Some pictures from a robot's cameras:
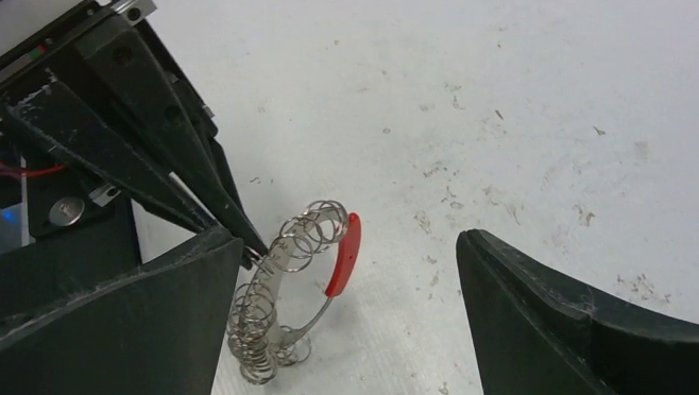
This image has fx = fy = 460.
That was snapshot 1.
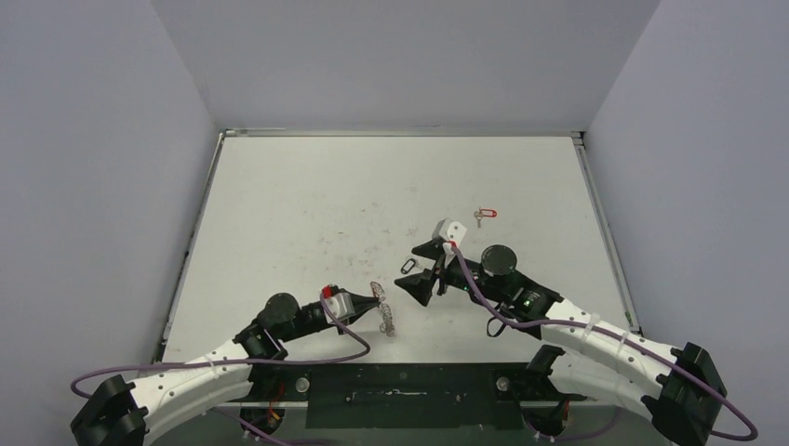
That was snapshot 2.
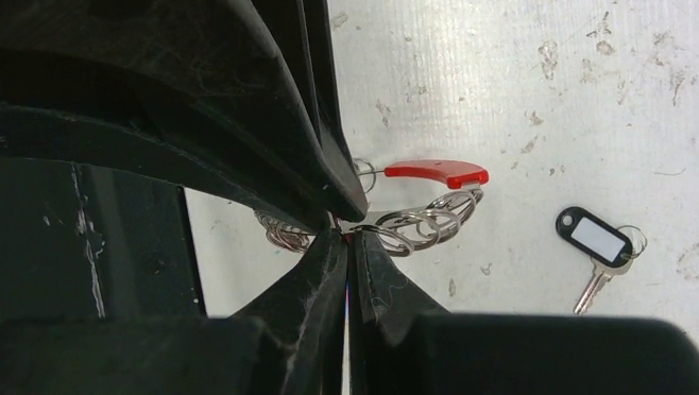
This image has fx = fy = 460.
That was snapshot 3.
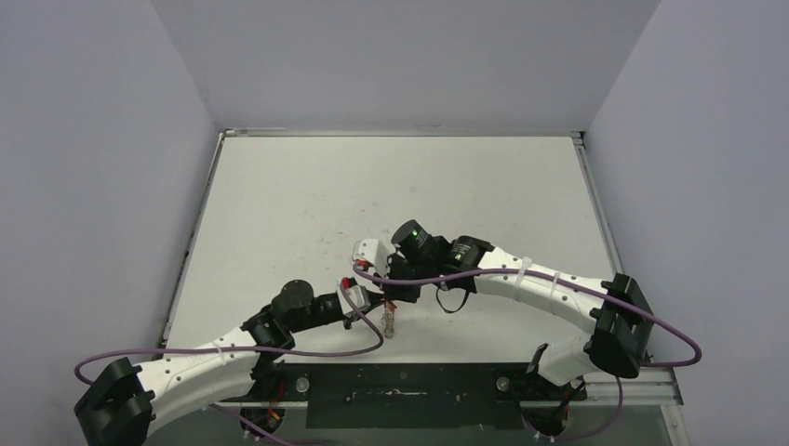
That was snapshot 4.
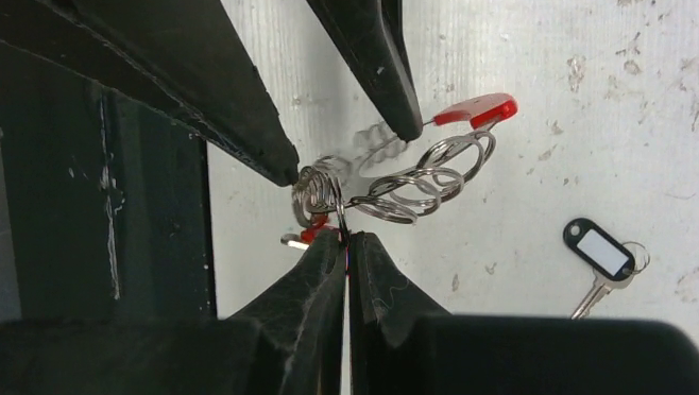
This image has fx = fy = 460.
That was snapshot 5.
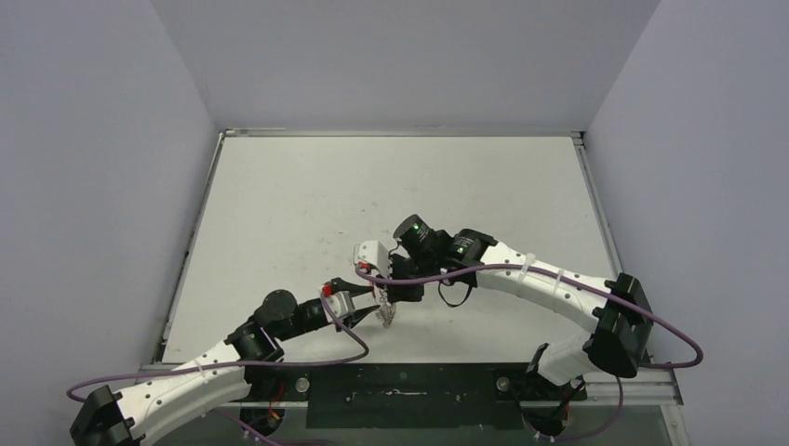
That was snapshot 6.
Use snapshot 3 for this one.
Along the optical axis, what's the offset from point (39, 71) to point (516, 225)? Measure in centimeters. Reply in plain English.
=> Point (516, 225) sits 21.1 centimetres further back.
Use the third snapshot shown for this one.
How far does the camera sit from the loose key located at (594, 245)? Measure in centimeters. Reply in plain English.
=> It's 27.4 centimetres away.
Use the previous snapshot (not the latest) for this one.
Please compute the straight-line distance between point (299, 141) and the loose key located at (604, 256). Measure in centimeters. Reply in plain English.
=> My estimate is 20.2 centimetres.
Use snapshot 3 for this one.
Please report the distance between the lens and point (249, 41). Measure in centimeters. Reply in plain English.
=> Maybe 7.5 centimetres.
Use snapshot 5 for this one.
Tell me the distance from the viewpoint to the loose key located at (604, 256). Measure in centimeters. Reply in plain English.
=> About 28.2 centimetres from the camera.
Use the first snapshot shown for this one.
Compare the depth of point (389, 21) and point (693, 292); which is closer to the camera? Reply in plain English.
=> Point (693, 292), by the look of it.
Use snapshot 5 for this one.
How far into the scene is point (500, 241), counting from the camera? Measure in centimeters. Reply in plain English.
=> 28.9 centimetres, roughly.
